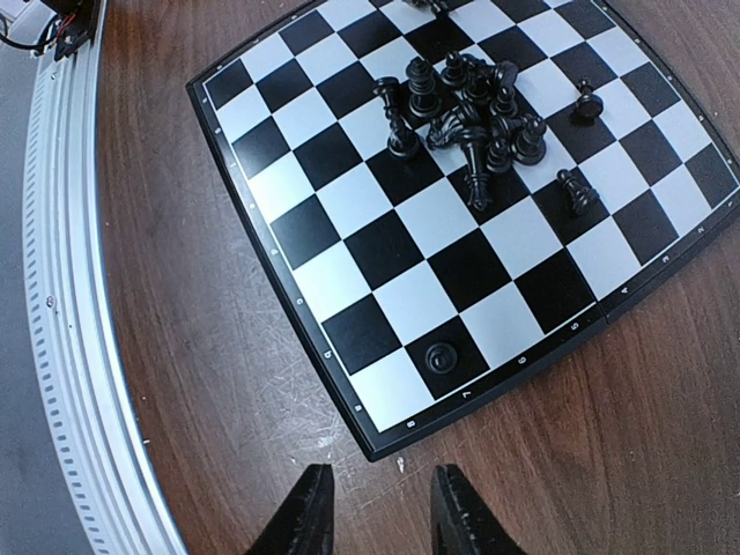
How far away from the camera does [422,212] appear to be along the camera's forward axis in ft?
0.646

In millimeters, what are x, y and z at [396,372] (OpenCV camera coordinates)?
(10, 49, 191)

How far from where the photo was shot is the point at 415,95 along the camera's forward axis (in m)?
0.192

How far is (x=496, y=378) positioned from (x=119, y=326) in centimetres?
26.0

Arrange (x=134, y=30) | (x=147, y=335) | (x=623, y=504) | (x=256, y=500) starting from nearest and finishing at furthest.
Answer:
(x=623, y=504) < (x=256, y=500) < (x=147, y=335) < (x=134, y=30)

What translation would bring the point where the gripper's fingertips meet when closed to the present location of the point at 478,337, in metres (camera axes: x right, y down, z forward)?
(0.048, -0.024, 0.093)

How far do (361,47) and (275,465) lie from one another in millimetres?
261

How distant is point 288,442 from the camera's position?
214 mm

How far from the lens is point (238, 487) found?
0.714 ft

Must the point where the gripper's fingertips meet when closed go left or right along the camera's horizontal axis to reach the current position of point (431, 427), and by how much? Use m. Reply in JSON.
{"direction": "right", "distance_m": 0.026}

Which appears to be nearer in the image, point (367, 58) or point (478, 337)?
point (478, 337)

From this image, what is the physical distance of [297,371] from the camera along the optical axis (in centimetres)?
21.8

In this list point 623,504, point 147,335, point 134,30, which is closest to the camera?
point 623,504

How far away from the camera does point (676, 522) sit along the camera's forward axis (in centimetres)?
16.0

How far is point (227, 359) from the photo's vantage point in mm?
228

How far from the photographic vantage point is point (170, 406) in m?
0.233

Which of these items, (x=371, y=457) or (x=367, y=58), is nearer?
(x=371, y=457)

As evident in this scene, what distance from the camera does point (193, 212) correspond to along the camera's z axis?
245 millimetres

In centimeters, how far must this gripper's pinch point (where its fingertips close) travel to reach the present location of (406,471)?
12.1

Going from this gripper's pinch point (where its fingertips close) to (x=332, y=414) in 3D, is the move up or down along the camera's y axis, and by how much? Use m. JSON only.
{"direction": "down", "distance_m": 0.024}

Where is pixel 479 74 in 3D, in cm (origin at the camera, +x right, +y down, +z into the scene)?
(5.6, -10.8, 18.8)

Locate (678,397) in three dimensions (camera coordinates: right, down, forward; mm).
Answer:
(174, 71, 172)

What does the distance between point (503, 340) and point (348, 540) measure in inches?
5.99

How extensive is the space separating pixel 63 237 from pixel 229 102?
206 mm

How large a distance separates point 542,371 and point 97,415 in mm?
322

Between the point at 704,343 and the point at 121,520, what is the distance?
437 millimetres
